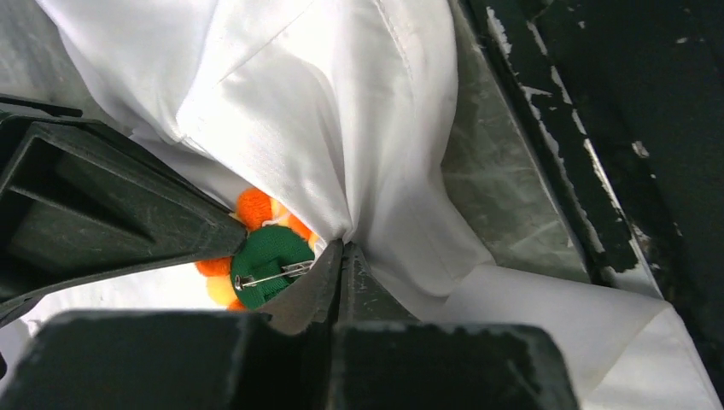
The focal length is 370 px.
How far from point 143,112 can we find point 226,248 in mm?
64

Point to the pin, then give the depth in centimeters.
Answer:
[273,274], 14.8 centimeters

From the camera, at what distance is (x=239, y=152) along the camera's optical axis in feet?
0.448

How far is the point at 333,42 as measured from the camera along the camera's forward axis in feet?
0.407

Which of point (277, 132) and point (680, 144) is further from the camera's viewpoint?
point (277, 132)

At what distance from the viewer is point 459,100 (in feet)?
0.390

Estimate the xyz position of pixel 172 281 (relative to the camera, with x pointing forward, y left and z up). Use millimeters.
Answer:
(239, 123, -48)

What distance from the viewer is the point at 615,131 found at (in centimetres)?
9.9

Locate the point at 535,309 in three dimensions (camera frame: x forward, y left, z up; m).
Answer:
(0.109, -0.052, -0.030)

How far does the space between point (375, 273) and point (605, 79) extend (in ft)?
0.302

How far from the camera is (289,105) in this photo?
0.133 metres

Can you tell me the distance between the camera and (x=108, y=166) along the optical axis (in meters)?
0.134

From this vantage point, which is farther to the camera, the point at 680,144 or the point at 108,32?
the point at 108,32

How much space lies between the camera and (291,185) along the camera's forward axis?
0.134 m

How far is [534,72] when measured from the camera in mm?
106

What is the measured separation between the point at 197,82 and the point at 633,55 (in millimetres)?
138

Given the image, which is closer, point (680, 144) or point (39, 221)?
point (680, 144)

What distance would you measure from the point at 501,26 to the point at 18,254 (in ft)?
0.625
